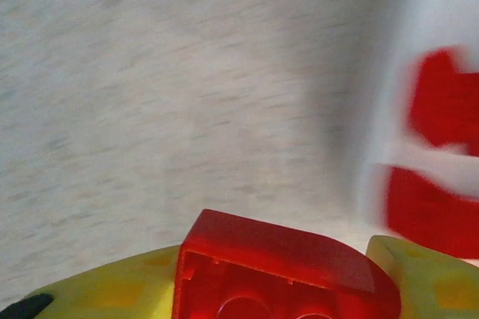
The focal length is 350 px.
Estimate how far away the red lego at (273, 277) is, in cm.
7.0
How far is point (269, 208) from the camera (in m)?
0.19
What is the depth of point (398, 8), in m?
0.20
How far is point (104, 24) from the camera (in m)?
0.17
